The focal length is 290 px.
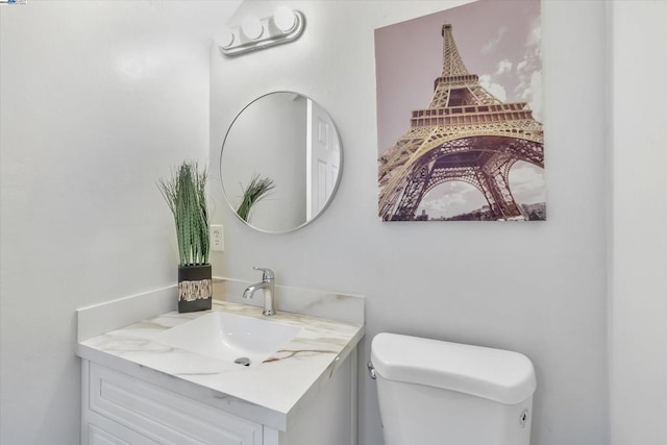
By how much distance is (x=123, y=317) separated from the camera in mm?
1009

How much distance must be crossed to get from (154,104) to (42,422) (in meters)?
1.07

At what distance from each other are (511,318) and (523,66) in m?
0.75

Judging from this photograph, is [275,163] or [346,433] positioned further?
[275,163]

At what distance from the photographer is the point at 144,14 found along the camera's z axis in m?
1.09

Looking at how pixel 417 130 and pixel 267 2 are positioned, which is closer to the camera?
pixel 417 130

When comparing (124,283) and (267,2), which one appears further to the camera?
(267,2)

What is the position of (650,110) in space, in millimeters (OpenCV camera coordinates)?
(728, -256, 667)

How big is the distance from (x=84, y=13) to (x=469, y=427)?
1.62 metres

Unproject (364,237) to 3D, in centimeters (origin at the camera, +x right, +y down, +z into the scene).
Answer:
(11, 5, 105)

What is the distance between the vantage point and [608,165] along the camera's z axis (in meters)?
0.77

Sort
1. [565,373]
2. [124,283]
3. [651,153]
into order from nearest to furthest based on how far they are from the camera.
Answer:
[651,153]
[565,373]
[124,283]

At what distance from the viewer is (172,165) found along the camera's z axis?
119 cm

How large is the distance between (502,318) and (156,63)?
1535mm

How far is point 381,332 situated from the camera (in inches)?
39.8

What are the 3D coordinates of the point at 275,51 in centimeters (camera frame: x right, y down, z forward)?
(-24, -71, 120)

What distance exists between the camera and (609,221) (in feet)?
2.50

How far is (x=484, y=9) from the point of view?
2.92 feet

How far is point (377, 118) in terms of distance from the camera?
1.02 m

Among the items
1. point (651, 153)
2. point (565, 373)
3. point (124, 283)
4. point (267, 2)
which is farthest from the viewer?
point (267, 2)

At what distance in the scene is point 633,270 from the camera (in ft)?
2.24

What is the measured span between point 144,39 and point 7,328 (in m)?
1.03

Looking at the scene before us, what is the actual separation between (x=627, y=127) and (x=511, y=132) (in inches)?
9.7
